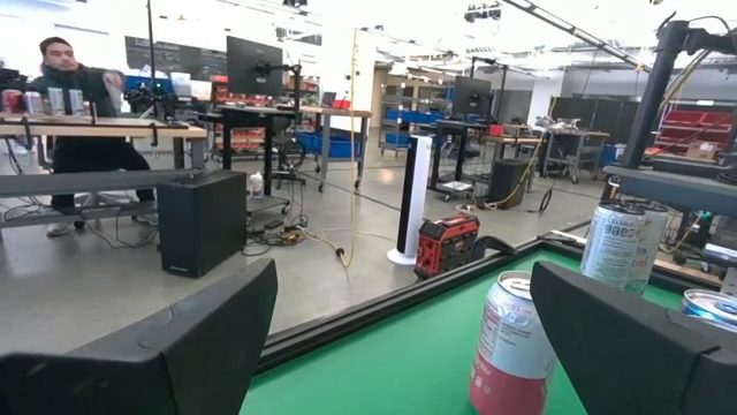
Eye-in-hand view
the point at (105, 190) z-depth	209.3 cm.
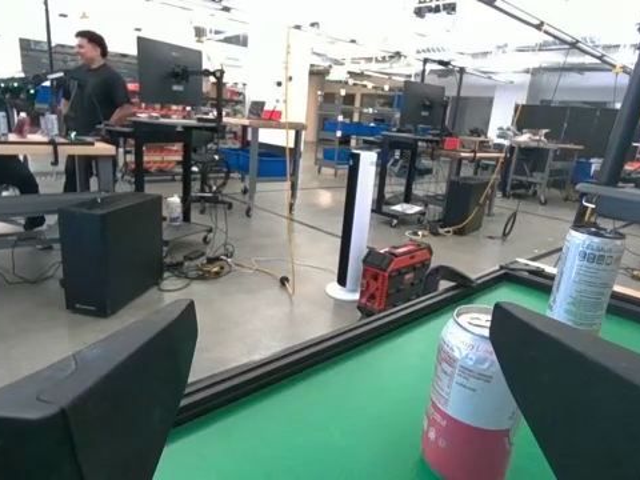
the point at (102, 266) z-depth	194.9 cm.
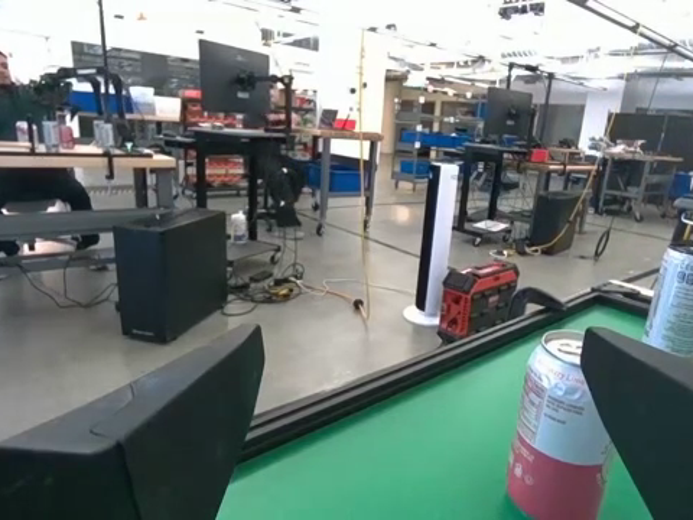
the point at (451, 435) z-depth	39.6 cm.
